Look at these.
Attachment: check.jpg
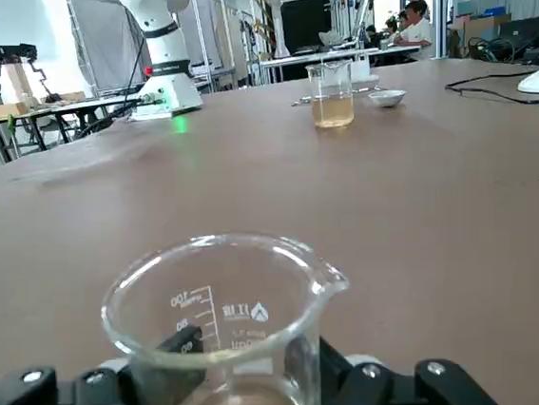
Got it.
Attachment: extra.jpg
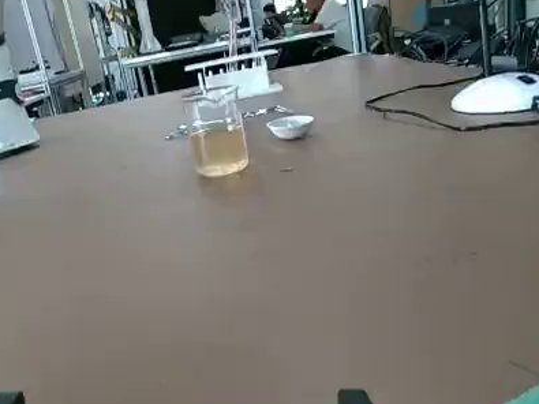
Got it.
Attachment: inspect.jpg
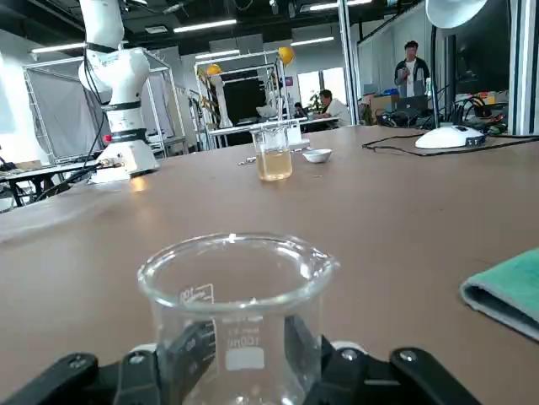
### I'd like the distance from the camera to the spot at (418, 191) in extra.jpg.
Estimated at 19.6 in.

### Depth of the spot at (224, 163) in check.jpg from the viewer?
Estimated at 19.8 in.

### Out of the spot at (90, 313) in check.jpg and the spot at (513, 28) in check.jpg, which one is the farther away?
The spot at (513, 28) in check.jpg sits farther back.

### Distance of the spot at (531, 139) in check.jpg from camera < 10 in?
no

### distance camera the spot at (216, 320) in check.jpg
Roughly 5.5 in.

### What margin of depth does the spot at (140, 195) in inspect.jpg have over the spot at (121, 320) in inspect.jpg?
It's 19.2 in farther away.

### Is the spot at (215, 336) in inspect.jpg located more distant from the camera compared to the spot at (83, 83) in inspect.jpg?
no

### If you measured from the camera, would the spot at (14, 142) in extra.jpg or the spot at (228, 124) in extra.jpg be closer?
Looks like the spot at (228, 124) in extra.jpg.

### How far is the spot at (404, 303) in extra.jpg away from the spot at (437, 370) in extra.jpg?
About 2.5 in, straight-line.

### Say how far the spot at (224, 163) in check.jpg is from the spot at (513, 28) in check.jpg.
roughly 56.5 in

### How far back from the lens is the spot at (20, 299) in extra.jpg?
The spot at (20, 299) in extra.jpg sits about 15.8 in away.

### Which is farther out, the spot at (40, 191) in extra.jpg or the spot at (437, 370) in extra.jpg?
Probably the spot at (40, 191) in extra.jpg.

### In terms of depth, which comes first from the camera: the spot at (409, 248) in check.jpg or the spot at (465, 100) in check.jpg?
The spot at (409, 248) in check.jpg is nearer the lens.

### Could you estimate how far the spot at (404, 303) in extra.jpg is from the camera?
Roughly 12.7 in.

